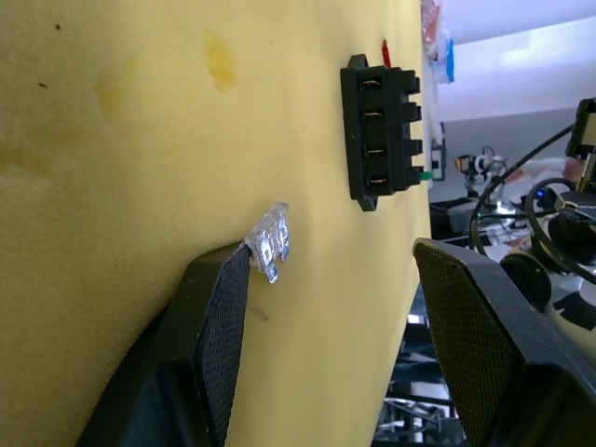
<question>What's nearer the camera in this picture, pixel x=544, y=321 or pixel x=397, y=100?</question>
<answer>Pixel x=544, y=321 is in front.</answer>
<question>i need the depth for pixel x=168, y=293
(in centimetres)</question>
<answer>Its depth is about 7.4 cm.</answer>
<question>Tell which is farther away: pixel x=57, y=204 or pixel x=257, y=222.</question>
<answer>Pixel x=257, y=222, by depth.</answer>
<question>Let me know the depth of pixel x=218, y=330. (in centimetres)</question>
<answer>The depth is 6.5 cm.</answer>
